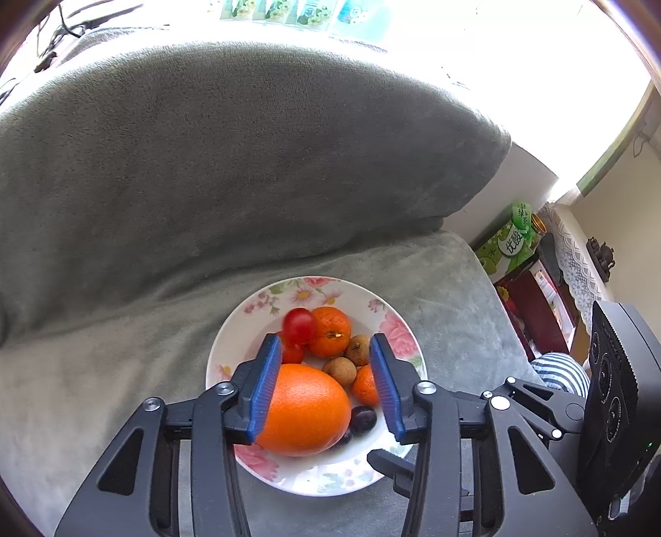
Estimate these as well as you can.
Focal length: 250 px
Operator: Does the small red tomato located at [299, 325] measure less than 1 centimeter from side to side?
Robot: Nope.
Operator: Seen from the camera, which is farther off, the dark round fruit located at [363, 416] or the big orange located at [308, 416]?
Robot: The farther one is the dark round fruit.
